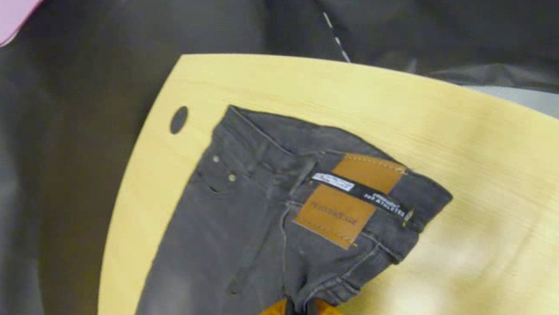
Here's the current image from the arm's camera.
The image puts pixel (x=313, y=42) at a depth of 30.2 inches.
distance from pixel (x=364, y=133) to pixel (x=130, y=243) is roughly 19.2 inches
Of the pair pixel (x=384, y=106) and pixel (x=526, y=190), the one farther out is pixel (x=384, y=106).
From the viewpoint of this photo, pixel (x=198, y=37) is 21.6 inches away.
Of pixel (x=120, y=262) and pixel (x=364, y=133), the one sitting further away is pixel (x=120, y=262).
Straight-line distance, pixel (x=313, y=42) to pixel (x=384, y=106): 24.3 inches.
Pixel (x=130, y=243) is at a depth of 18.5 inches.
